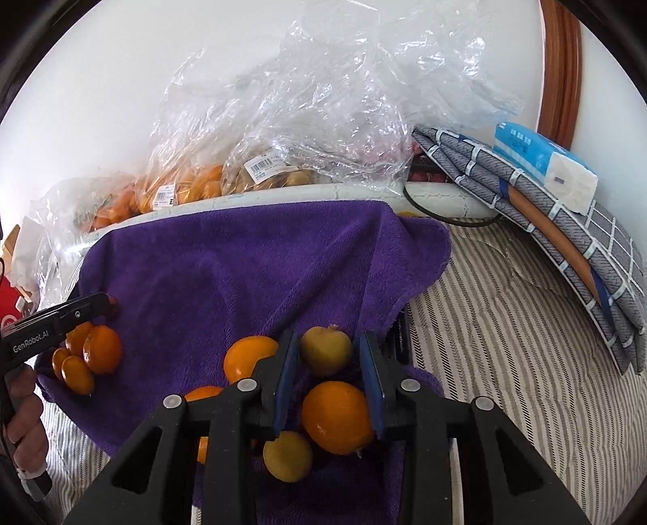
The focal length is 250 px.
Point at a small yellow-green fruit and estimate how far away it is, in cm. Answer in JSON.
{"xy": [326, 350], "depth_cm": 11.1}
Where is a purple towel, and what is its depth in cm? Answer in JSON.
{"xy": [227, 263], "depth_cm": 19.4}
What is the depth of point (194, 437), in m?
0.060
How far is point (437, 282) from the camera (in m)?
0.173
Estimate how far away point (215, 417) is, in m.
0.058
